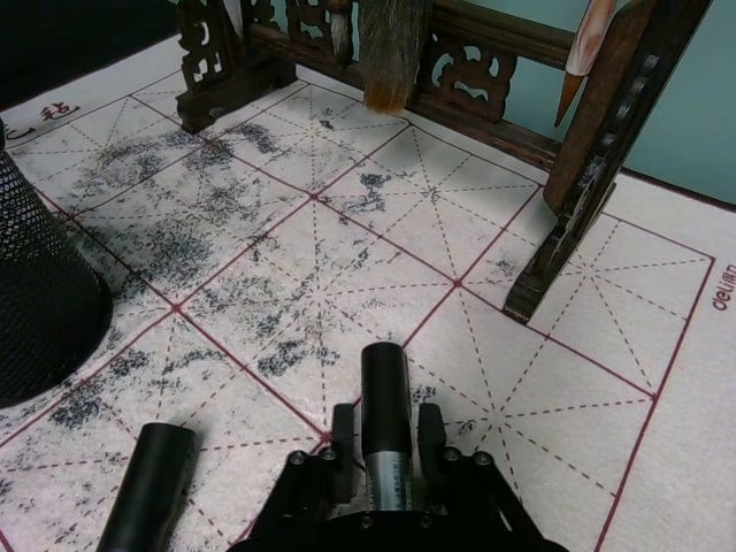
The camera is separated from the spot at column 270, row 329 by 21.5 cm.
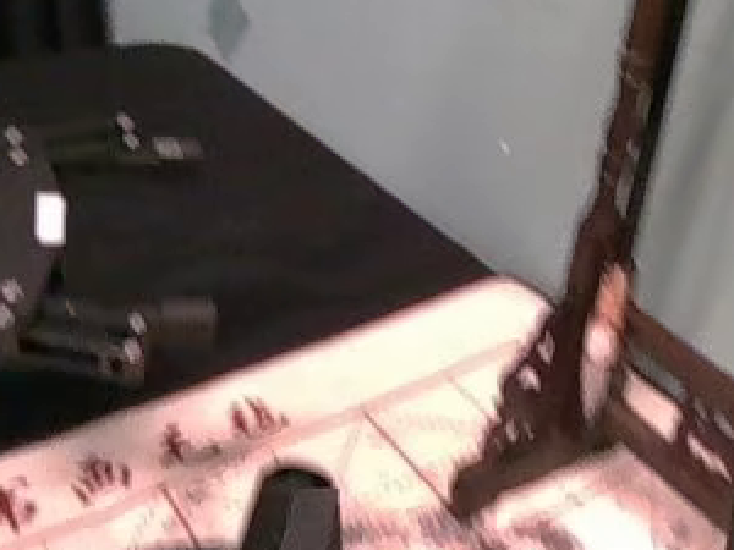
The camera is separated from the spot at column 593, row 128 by 49.4 cm.
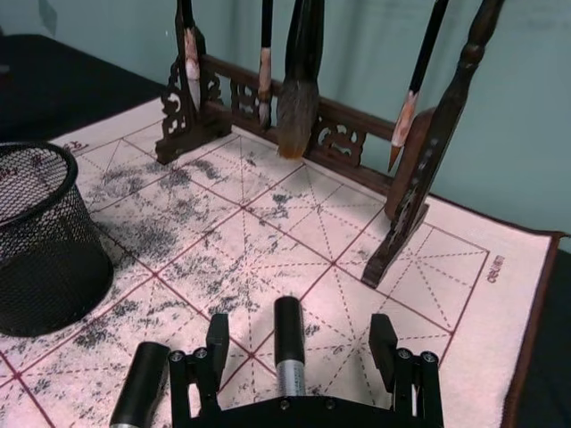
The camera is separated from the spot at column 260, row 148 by 41.1 cm.
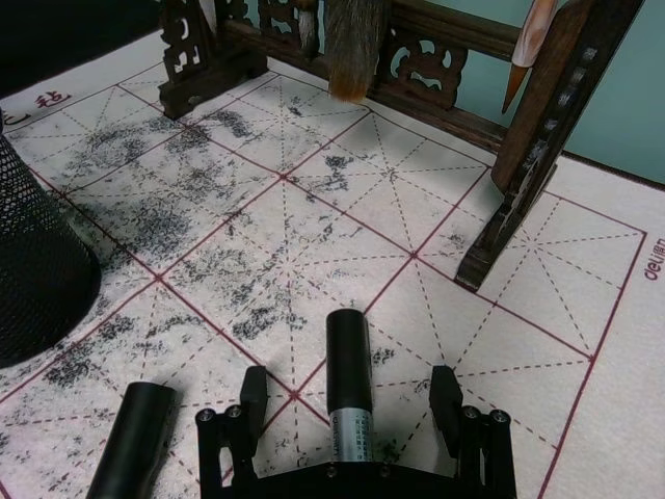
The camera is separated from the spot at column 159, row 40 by 39.5 cm.
